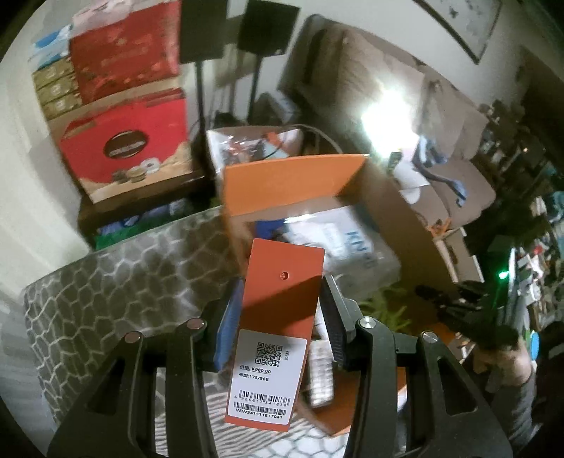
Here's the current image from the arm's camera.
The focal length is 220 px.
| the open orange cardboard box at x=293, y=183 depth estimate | 32 cm |
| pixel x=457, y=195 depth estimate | 89 cm |
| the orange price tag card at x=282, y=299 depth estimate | 11 cm |
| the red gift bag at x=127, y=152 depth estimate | 41 cm |
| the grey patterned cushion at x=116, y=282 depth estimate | 23 cm |
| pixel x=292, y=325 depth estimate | 11 cm |
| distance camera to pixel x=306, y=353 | 11 cm |
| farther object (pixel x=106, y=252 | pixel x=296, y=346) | Pixel x=106, y=252 |
